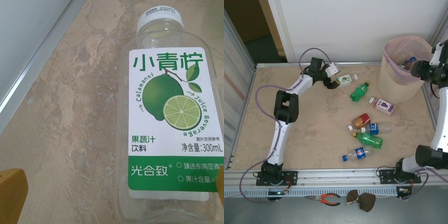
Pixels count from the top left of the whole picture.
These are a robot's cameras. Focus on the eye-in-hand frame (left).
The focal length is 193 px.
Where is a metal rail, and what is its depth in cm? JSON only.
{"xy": [26, 81], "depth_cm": 22.1}
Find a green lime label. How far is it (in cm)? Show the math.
Pixel: (166, 120)
Opposite edges: (129, 124), (219, 124)
Size in the image = 219 - 129 = 90 px
Real size ≈ 5.1 cm
Depth = focal length × real size / size in the image = 193 × 5.1 / 90 = 10.9 cm
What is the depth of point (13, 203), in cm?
8.5
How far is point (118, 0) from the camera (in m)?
0.241
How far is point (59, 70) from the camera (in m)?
0.213
